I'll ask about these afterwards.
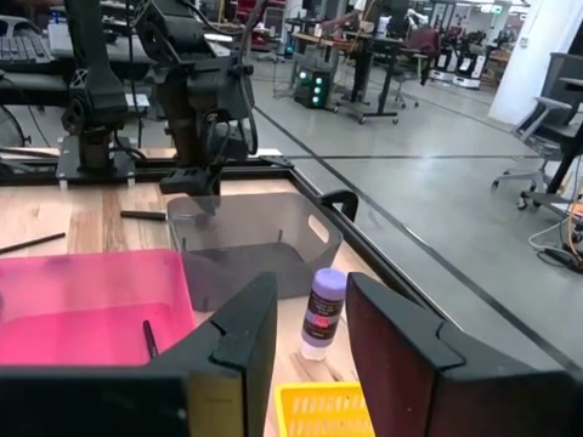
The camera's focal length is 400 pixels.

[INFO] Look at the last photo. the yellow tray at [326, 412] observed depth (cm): 32.1
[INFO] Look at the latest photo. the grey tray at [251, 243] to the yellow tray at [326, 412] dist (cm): 30.0
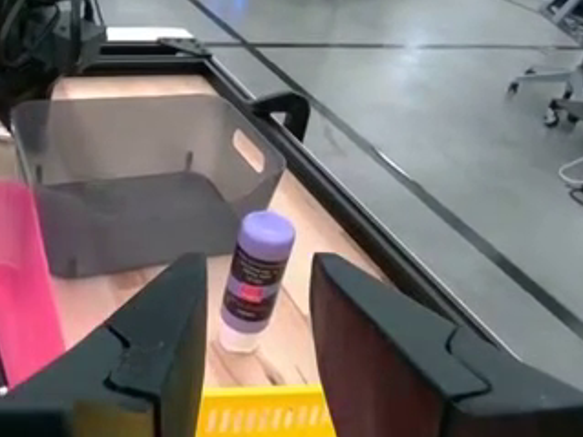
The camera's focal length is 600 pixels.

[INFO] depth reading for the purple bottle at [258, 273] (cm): 35.9
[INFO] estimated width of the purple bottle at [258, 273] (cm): 3.3
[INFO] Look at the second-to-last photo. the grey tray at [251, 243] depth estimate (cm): 58.4
